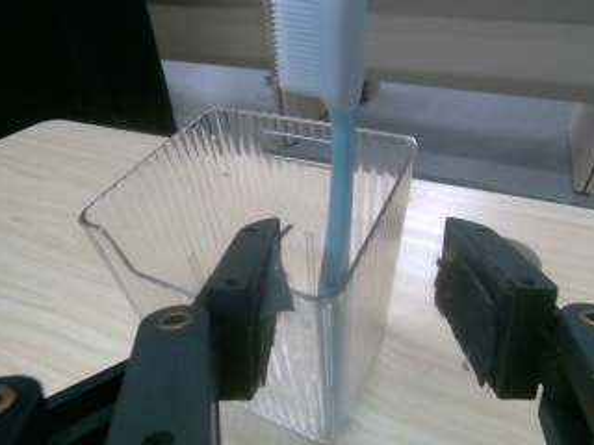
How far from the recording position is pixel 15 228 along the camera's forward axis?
0.340m

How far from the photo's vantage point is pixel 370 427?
0.609 ft

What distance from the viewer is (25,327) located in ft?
0.839

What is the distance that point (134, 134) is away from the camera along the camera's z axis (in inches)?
18.57

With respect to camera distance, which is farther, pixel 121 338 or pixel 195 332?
pixel 121 338

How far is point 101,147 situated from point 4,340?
0.254m

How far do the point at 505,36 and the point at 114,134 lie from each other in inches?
45.17

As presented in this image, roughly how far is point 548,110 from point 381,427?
6.853ft

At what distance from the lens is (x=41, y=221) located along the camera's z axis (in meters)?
0.345

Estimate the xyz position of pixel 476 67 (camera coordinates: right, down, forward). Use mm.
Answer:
(565, -489, 1229)

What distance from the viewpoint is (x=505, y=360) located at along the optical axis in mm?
70

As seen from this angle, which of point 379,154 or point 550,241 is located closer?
point 379,154

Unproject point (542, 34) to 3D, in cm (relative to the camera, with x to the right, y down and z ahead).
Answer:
(69.7, -53.5, 108.7)

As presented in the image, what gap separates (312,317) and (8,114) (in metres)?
1.355

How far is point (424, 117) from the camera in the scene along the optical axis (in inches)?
73.24

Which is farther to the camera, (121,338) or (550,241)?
(550,241)

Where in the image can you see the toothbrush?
(342, 162)

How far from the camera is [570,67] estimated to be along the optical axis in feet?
3.617
